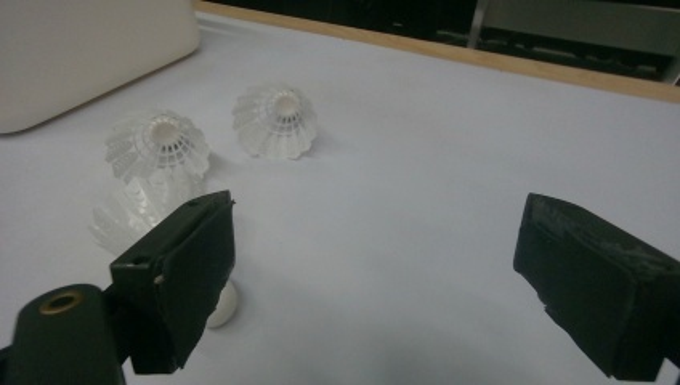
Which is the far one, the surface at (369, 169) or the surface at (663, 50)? The surface at (663, 50)
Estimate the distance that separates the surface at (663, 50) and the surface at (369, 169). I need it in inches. About 69.0 inches
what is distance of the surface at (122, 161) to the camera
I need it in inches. About 9.4 inches
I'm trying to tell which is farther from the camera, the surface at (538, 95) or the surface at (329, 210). The surface at (538, 95)
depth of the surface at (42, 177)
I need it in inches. About 10.5 inches
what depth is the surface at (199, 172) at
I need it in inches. About 10.0 inches
